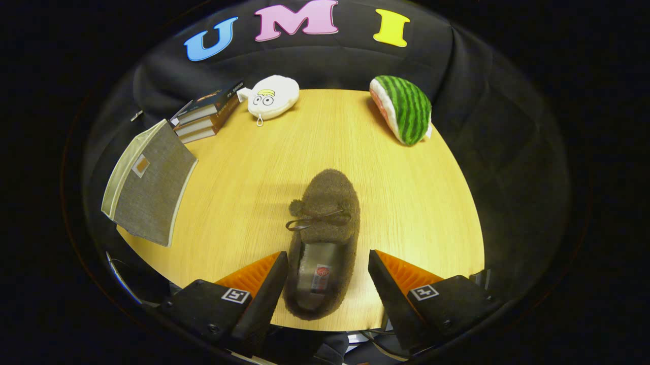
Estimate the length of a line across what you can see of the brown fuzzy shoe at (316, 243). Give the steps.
Physical span ≈ 7.1 cm
Edges: (291, 243), (357, 245)
Apparent span = √((357 − 291)² + (245 − 243)²) = 66 px
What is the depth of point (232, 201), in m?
0.284
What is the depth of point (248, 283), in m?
0.083
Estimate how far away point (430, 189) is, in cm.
29.1
